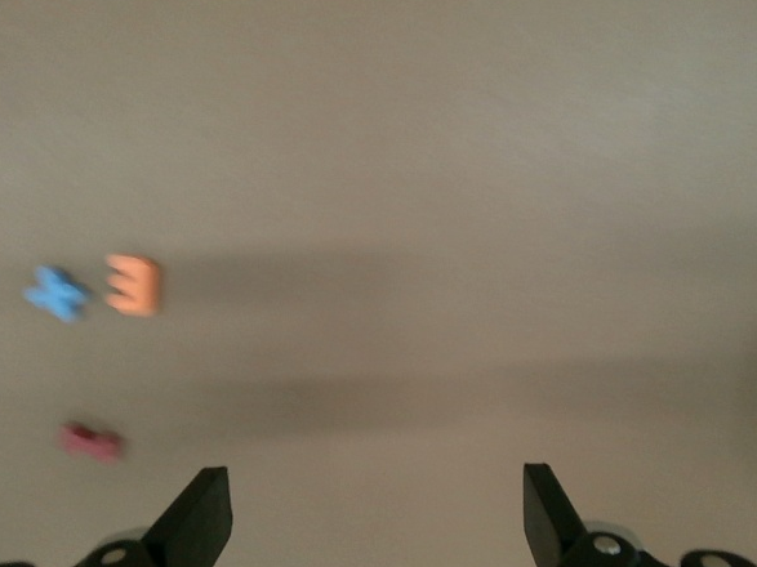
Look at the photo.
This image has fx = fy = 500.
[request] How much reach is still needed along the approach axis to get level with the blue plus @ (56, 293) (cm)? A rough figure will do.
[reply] 13
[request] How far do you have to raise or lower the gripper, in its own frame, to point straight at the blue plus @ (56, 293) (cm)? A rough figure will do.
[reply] up by 4
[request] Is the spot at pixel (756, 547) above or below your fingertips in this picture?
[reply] below
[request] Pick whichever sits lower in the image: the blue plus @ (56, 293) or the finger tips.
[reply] the finger tips
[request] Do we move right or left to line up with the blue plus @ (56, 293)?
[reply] left
